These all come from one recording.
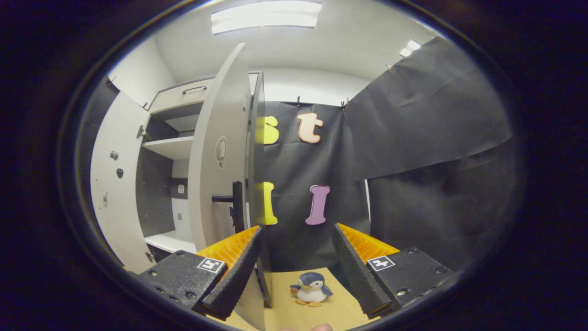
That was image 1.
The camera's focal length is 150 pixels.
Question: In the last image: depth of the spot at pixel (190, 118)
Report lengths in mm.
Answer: 501 mm

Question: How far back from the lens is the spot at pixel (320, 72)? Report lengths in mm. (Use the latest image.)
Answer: 1361 mm

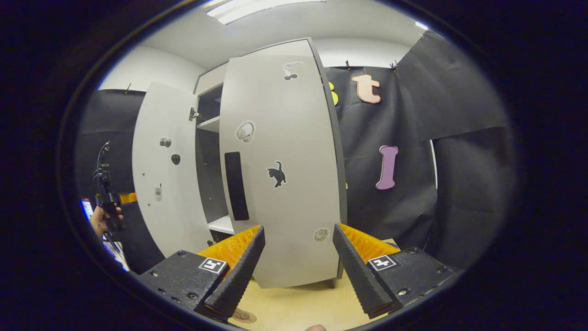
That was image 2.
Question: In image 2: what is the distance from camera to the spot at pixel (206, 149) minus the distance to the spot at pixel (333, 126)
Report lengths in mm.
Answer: 197 mm

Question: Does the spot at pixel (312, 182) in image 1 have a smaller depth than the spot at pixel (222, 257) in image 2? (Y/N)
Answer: N

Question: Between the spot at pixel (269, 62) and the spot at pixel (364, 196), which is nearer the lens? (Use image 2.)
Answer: The spot at pixel (269, 62)

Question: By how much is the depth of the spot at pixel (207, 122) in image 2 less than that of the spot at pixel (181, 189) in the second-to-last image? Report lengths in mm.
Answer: 125 mm

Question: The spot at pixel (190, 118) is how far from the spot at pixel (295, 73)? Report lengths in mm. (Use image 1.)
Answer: 1297 mm

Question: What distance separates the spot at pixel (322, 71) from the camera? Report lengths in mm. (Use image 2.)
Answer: 320 mm

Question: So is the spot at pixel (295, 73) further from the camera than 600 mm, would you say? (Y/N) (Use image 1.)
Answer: Y

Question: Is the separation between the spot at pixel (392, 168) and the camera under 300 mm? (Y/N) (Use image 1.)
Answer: N

